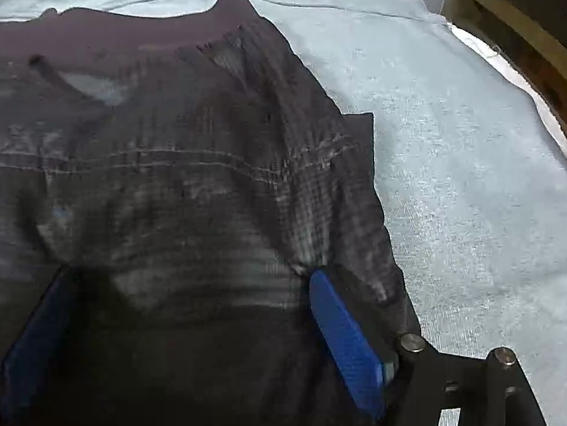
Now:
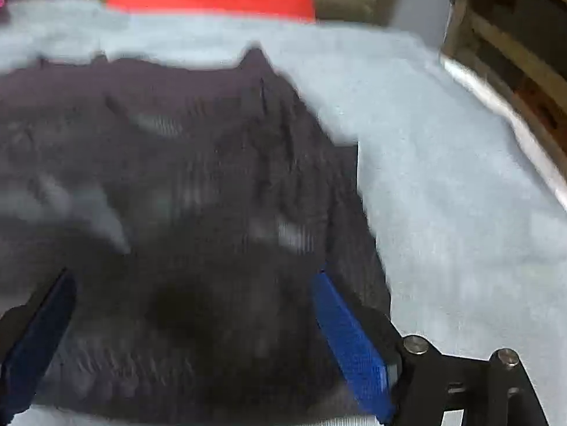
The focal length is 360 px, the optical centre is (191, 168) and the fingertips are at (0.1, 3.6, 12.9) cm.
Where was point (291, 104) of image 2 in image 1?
[287, 64]
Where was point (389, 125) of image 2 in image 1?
[403, 93]
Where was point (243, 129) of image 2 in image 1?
[226, 98]
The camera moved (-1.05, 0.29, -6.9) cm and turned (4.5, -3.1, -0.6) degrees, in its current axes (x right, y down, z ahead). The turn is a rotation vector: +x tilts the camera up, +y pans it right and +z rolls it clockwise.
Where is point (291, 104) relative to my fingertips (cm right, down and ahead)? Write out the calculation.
Match in image 1: (287, 64)
Lens distortion: small
Corrected for the turn = (287, 64) rotated by (-4.5, 3.1, 0.6) degrees = (307, 94)
Shift in x = 307 - 291 = 16 px
Pixels from centre = 307 - 191 = 116 px
Depth = (focal length * move right - pixels from centre * move ahead) / shift = (360 * (-1.05) - 116 * (-6.9)) / 16 = (-378 - (-800.4)) / 16 = 422.4 / 16 = 26.4 cm
Right of the camera ≈ 7.6 cm
Down from the camera ≈ -4.8 cm
From the fingertips = (right, down, depth) - fingertips = (7.6, -4.8, 26.4) - (0.1, 3.6, 12.9) = (7.5, -8.4, 13.5) cm
Is that point where the fingertips would close? no
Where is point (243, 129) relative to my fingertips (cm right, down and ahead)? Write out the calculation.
Match in image 1: (226, 98)
Lens distortion: small
Corrected for the turn = (226, 98) rotated by (-4.5, 3.1, 0.6) degrees = (246, 127)
Shift in x = 246 - 243 = 3 px, too small to triangulate
Estimated depth ≈ 24.4 cm
Right of the camera = (x - centre x) * depth / focal length = (243 - 191) * 24.4 / 360 = 3.5 cm
Down from the camera = (y - centre y) * depth / focal length = (129 - 168) * 24.4 / 360 = -2.6 cm
From the fingertips = (right, down, depth) - fingertips = (3.5, -2.6, 24.4) - (0.1, 3.6, 12.9) = (3.4, -6.2, 11.5) cm
Is that point where the fingertips would close? no
